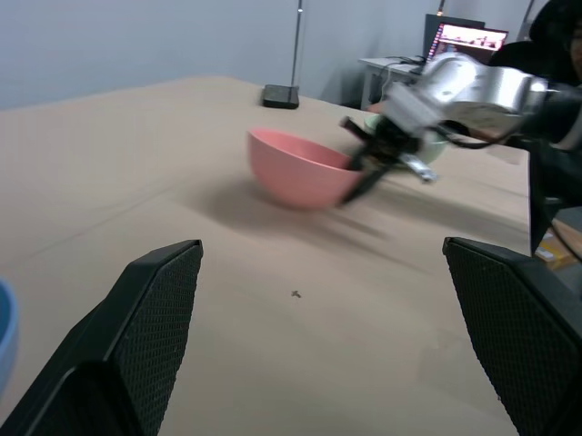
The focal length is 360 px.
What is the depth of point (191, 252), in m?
0.10
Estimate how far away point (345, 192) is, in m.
0.37
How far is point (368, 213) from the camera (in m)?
0.41
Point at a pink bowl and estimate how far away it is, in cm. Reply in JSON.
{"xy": [296, 169], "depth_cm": 34.6}
